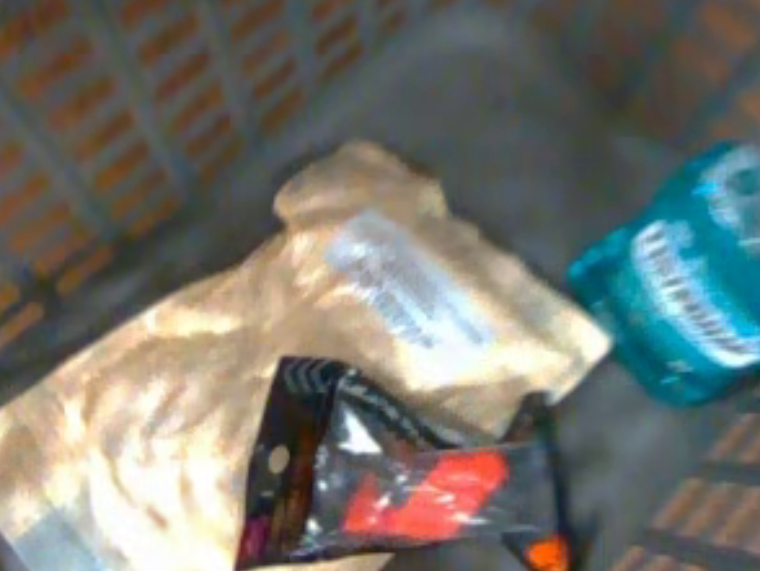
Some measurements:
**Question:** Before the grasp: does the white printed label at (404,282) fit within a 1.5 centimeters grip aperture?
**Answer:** no

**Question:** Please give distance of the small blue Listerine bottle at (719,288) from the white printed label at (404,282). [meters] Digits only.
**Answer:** 0.137

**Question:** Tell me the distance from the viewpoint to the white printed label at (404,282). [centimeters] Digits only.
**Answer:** 36.8

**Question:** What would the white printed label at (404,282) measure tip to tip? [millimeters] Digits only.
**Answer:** 81

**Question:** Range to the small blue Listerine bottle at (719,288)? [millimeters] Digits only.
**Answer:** 280

